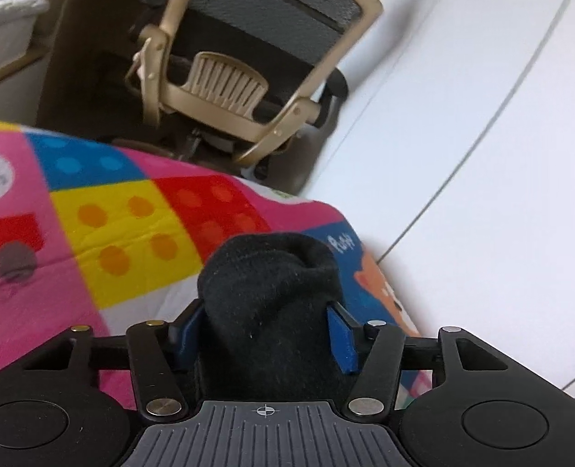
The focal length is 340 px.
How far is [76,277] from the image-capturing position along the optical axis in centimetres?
17.9

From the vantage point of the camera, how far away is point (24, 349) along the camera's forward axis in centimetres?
13.3

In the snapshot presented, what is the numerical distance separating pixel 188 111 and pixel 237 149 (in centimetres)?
16.4

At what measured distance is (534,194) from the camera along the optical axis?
0.370 m

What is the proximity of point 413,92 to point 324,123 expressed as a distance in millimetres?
281

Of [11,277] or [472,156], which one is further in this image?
[472,156]

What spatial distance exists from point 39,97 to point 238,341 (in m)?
1.261

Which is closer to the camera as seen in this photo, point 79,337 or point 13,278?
point 79,337

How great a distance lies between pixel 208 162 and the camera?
40.36 inches

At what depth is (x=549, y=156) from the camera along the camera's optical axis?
0.355 meters

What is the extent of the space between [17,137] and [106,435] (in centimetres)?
27.6

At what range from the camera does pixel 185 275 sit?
237mm

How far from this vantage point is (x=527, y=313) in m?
0.340

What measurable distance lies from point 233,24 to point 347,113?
1.226 ft

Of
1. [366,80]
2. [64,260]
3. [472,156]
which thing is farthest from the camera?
[366,80]

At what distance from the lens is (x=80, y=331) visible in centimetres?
8.3

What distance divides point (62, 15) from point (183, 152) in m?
0.657

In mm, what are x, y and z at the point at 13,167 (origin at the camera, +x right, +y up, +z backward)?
(-199, 48, -189)

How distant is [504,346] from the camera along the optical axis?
0.352 m

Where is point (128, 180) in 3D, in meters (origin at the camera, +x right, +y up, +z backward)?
(-0.129, 0.043, -0.256)

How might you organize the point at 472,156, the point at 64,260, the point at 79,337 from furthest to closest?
the point at 472,156 → the point at 64,260 → the point at 79,337

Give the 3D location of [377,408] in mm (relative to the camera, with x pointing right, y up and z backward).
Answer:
(19, -36, -62)

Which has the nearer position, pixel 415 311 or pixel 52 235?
pixel 52 235
